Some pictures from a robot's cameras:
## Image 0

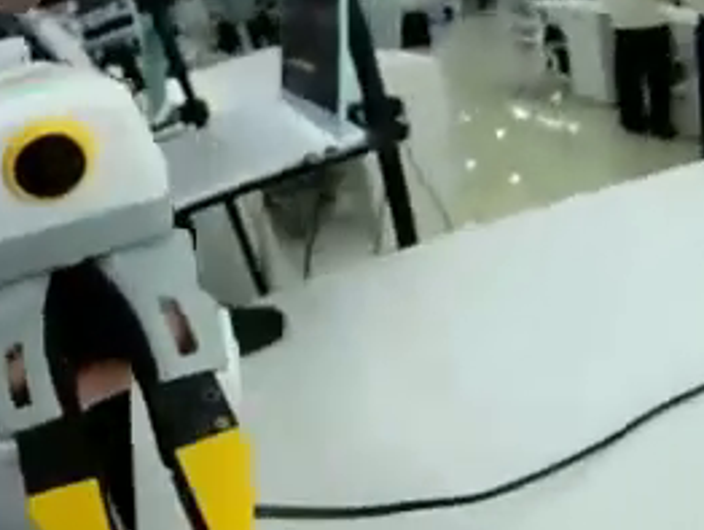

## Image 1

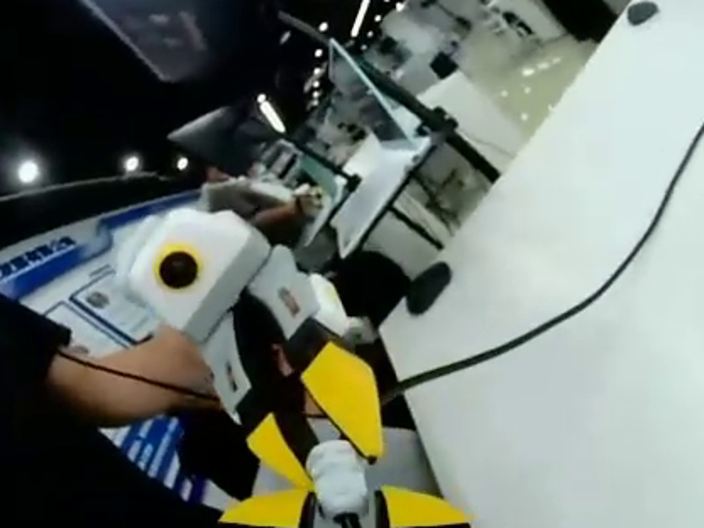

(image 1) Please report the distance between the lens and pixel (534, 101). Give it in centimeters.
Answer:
263.7
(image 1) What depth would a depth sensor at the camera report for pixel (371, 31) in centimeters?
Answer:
498.1
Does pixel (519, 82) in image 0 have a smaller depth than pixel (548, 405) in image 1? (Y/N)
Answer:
N
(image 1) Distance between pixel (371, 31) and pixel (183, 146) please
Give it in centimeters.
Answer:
528.1
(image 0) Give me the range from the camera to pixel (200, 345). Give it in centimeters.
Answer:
16.6
